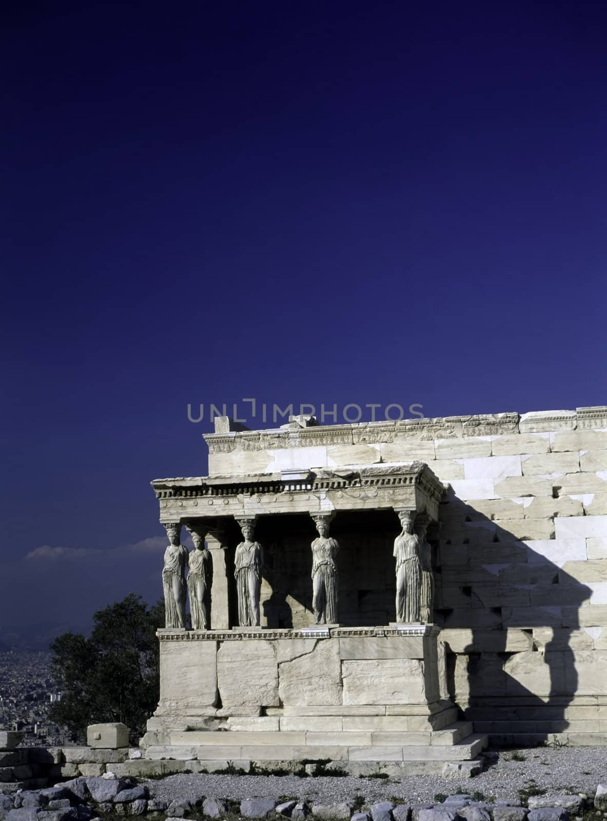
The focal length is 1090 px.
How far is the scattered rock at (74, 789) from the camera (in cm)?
1358.6
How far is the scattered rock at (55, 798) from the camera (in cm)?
1300.8
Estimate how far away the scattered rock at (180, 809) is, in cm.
1260.2
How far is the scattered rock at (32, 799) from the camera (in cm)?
1287.5
